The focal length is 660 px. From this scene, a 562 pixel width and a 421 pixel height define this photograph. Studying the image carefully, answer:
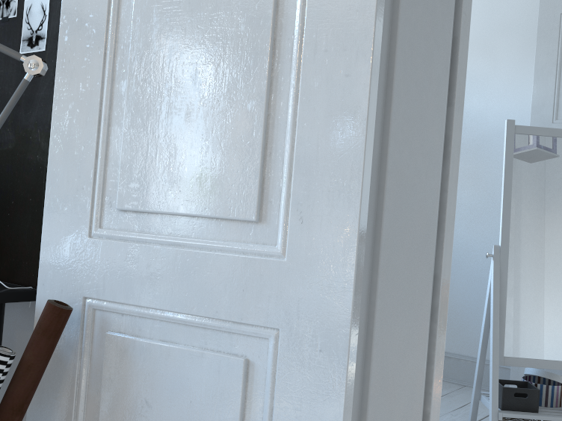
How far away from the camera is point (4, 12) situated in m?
1.68

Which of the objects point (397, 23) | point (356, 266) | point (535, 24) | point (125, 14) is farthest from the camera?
point (535, 24)

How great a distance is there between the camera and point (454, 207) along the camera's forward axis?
130cm

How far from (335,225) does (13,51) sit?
800mm

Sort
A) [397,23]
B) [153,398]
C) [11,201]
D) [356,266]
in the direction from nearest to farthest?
[356,266] < [397,23] < [153,398] < [11,201]

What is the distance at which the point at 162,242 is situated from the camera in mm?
1187

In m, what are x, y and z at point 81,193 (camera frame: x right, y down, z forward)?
(-0.38, -0.03, 1.28)

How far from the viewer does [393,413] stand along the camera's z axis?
1142 millimetres

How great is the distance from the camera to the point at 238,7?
1.13 meters

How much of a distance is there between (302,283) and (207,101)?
0.36m

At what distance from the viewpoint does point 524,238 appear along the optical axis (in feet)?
9.88

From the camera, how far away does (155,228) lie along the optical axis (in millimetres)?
1204

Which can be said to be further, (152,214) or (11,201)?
(11,201)

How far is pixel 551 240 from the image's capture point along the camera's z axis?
301 cm

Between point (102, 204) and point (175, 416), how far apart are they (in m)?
0.41

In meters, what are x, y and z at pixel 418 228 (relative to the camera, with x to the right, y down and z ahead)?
(0.25, 0.03, 1.18)

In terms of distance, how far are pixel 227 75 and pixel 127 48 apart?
240 mm

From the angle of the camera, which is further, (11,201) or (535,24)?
(535,24)

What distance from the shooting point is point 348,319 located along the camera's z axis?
3.31ft

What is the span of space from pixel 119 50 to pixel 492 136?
3.22 metres

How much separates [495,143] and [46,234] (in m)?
3.28

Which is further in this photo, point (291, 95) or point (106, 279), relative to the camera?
point (106, 279)

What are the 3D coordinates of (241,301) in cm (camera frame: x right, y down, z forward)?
(-7, 15, 110)
